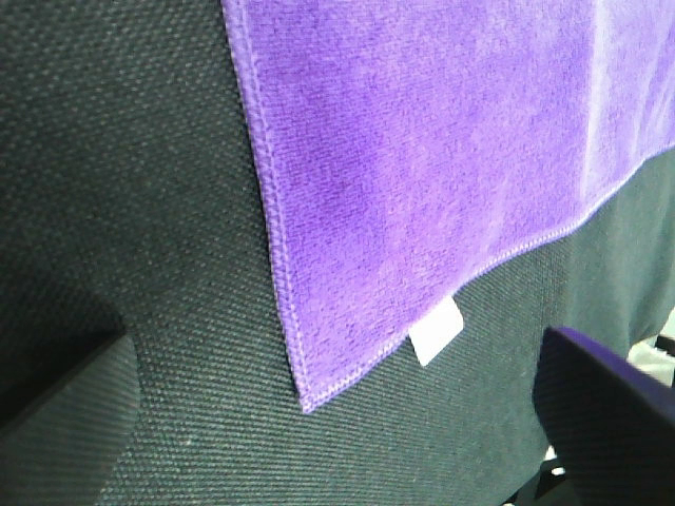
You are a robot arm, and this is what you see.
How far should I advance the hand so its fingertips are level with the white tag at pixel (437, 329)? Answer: 7.2 centimetres
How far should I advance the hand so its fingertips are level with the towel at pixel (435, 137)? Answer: 6.6 centimetres
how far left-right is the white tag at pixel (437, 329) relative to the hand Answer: right: 4.0 centimetres
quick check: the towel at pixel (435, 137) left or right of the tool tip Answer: right
